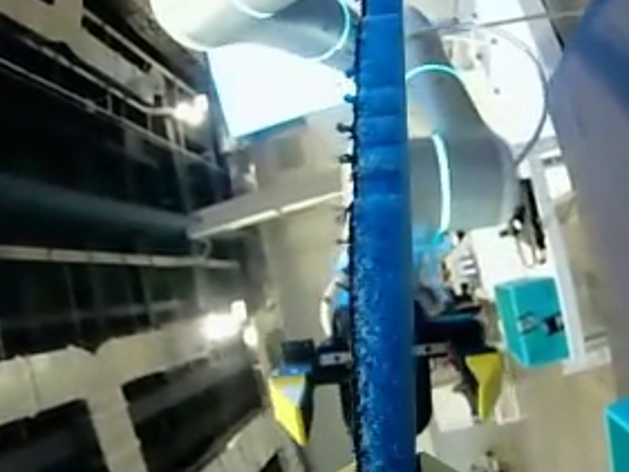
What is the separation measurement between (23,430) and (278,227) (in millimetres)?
4963

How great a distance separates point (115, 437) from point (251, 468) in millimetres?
2885

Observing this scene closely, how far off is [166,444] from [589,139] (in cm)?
624.3

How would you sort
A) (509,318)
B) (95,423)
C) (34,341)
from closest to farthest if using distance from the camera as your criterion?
1. (509,318)
2. (34,341)
3. (95,423)

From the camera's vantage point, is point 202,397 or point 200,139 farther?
point 200,139

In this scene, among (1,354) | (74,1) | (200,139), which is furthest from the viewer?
(200,139)

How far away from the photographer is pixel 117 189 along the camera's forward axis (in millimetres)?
5980

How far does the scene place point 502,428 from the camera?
6.925 metres

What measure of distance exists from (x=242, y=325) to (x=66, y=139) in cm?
425.3

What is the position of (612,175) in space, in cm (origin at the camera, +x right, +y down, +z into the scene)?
(51.2, -11.7, 70.5)

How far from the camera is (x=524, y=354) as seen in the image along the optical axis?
1457 mm

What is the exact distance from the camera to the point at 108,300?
552.8 cm

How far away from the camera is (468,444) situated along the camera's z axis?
23.533 feet

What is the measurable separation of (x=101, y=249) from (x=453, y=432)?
613.5 cm

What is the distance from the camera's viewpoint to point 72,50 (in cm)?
542.3

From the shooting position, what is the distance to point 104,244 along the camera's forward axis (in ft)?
18.365

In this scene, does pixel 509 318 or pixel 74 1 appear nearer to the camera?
pixel 509 318

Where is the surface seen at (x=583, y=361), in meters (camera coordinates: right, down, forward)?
(0.884, 0.413, 1.351)

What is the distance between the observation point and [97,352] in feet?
16.882

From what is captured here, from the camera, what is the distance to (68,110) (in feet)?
17.657

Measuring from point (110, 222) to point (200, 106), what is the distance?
3.011m

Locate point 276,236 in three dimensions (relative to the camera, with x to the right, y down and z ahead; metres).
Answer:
(-0.623, -0.004, 7.712)

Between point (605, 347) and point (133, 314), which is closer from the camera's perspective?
point (605, 347)
